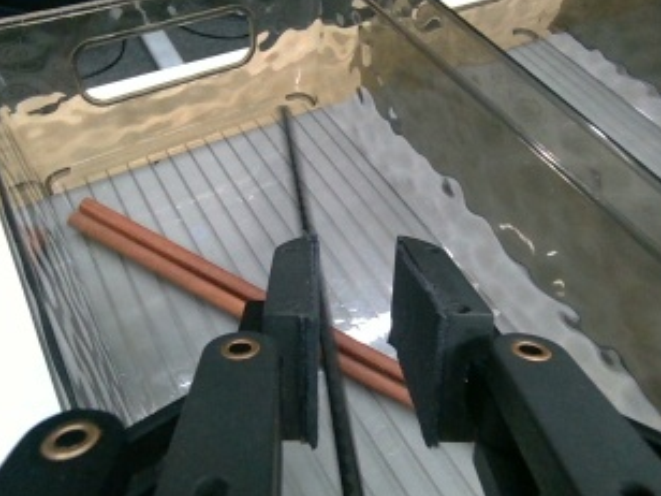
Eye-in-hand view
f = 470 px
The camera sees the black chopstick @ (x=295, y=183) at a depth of 23cm.
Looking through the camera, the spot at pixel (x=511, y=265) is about 19cm away.
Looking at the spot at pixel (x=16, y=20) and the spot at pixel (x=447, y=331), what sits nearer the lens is the spot at pixel (x=447, y=331).
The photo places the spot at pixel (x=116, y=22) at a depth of 19cm.
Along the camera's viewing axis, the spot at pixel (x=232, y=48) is 22cm out.
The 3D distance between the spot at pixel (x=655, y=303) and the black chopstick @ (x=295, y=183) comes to 16cm.
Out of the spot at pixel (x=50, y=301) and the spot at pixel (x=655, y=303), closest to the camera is the spot at pixel (x=50, y=301).
